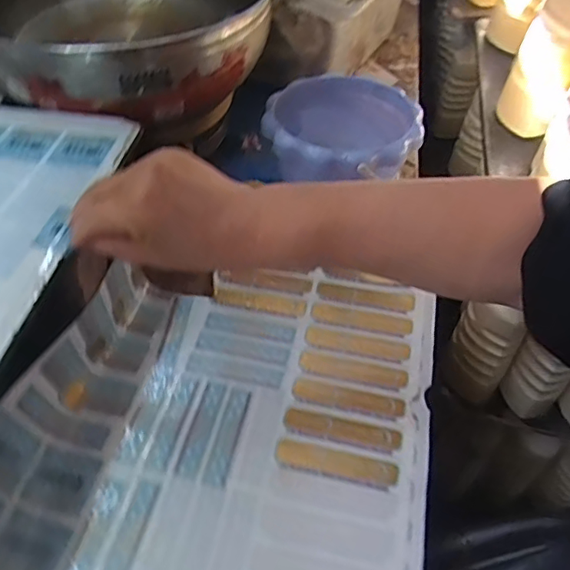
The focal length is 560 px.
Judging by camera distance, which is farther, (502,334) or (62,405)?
(502,334)

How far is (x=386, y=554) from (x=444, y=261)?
20.5cm

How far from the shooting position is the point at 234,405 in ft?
1.521

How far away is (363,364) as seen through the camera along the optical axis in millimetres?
494

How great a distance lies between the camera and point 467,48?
115.1cm

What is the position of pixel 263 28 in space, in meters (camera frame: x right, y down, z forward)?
(-0.021, -0.248, 0.547)

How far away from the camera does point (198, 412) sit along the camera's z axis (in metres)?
0.457

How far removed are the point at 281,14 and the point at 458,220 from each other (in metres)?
0.433

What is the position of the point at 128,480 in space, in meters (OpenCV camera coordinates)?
(-0.117, 0.146, 0.419)

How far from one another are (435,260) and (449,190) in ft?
0.157

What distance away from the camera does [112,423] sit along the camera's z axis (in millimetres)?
450

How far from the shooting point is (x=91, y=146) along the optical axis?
475mm

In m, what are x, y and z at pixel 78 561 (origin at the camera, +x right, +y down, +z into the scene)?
(-0.141, 0.190, 0.384)

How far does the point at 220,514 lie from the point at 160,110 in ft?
1.146

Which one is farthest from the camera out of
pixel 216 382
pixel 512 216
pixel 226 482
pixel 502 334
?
pixel 502 334

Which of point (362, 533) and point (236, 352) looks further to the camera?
point (236, 352)

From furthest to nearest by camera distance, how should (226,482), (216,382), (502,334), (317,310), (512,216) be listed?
(502,334), (317,310), (216,382), (226,482), (512,216)

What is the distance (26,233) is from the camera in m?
0.408

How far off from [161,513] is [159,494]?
1.5cm

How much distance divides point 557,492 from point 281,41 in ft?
2.540

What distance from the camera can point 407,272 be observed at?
400 mm

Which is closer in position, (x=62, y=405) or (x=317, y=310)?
(x=62, y=405)

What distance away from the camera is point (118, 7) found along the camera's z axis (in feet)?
2.350
